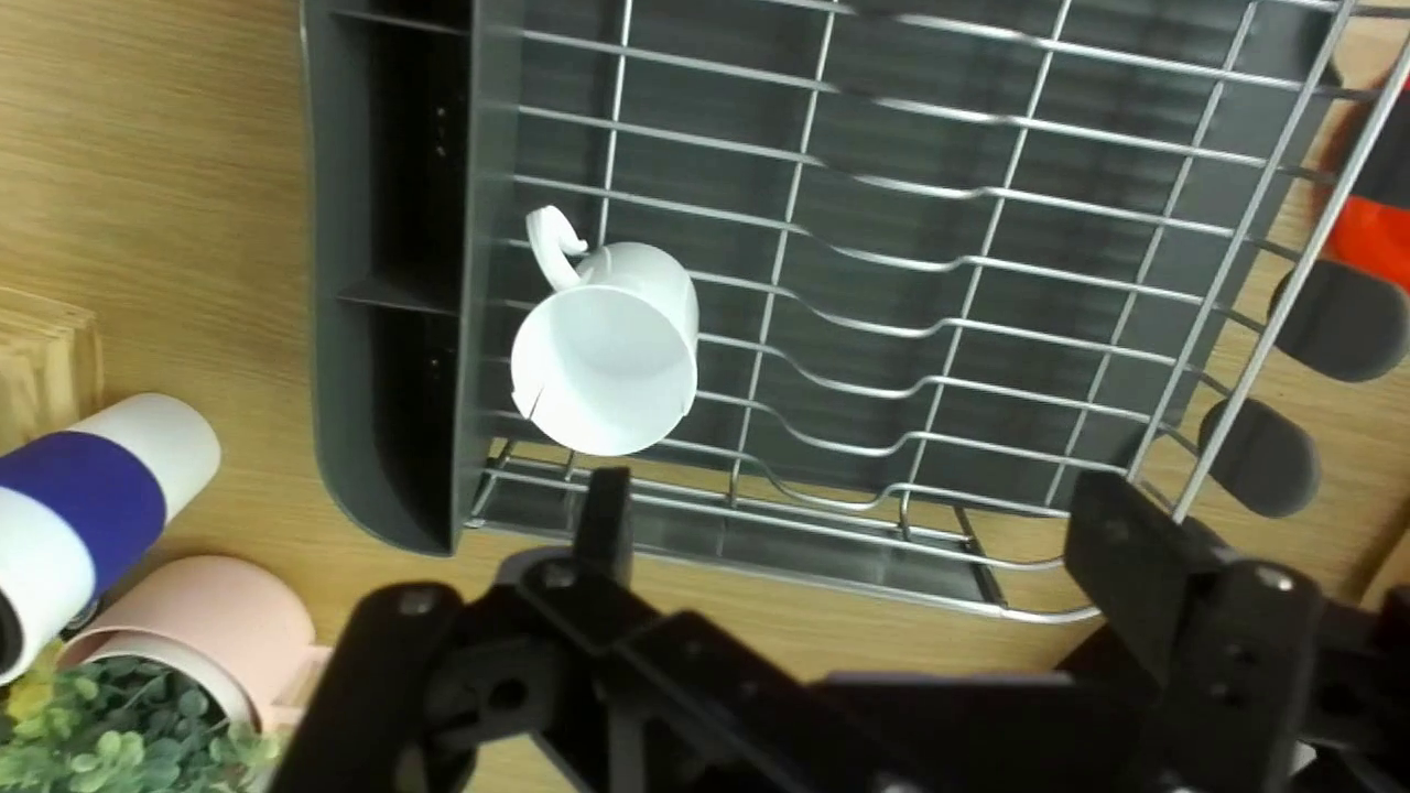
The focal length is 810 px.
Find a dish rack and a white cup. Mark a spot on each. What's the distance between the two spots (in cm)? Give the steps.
Dish rack: at (1040, 136), depth ≈ 36.3 cm
White cup: at (604, 376), depth ≈ 32.4 cm
Offset across the image ≈ 22.0 cm
Depth offset = 36.3 − 32.4 = 3.9 cm
Total distance = √(offset across the image² + depth offset²) = √(22.0² + 3.9²) = 22.3 cm
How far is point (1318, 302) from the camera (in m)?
0.319
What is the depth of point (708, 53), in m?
0.347
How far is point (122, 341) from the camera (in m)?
0.466
